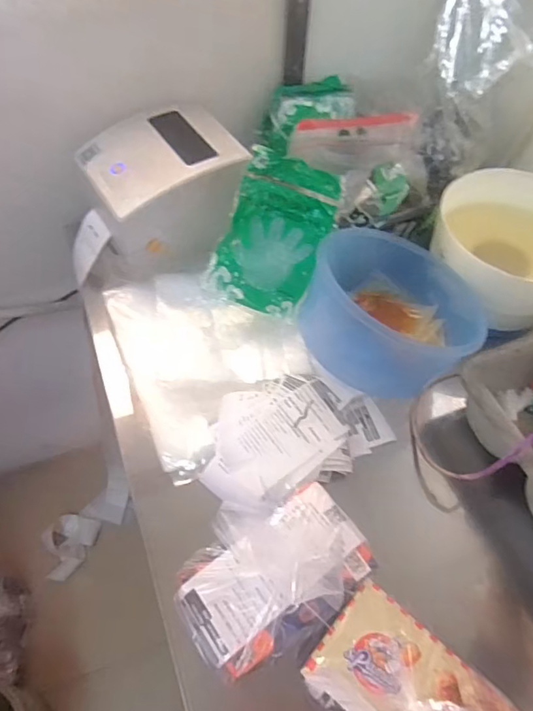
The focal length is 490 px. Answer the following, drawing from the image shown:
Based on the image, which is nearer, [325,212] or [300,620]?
[300,620]

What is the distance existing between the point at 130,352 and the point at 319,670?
445mm

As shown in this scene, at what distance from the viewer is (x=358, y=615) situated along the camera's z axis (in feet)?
1.558

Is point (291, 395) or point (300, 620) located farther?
point (291, 395)

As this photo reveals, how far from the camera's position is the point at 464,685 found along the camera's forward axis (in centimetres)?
45.0

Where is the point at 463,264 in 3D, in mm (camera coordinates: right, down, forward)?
(260, -120, 645)

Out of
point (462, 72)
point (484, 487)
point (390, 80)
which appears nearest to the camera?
point (462, 72)

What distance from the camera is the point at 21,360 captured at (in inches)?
51.92

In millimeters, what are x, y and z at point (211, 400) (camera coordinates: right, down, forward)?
(-71, 59, 637)

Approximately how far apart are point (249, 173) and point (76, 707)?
1.377 metres

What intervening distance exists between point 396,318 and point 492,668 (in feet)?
1.613

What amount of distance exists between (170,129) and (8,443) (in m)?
1.060

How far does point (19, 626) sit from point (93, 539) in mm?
263

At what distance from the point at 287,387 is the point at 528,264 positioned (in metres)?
0.410

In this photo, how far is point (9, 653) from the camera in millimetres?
1227

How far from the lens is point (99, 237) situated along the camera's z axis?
2.412ft

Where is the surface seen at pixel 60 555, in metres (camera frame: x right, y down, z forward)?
(-0.568, 0.550, 1.345)

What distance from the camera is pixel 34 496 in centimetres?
147.3

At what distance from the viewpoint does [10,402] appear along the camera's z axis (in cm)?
134.5

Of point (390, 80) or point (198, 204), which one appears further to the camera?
point (390, 80)

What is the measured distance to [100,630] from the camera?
4.404ft

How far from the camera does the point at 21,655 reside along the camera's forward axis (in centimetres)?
124.0

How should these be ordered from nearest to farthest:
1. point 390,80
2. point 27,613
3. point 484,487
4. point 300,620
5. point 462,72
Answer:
point 300,620, point 462,72, point 484,487, point 390,80, point 27,613
